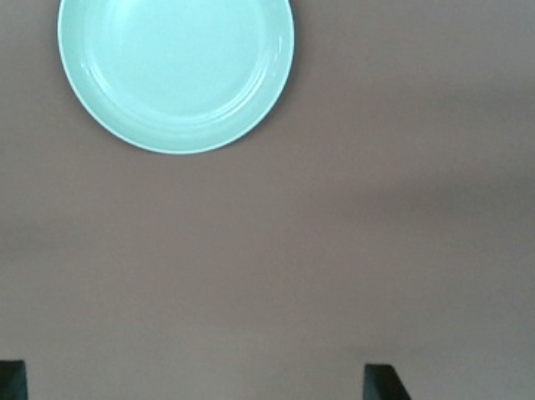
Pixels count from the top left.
What two moves in the plane perpendicular to the gripper's axis would put the TCP in line with the blue plate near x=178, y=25, in cm? Leave out the unit. Positive means right and down.
Answer: (-3.9, -14.5)
How far must the jaws travel forward to reach the level of the blue plate, in cm? Leave out the unit.
Answer: 35.2
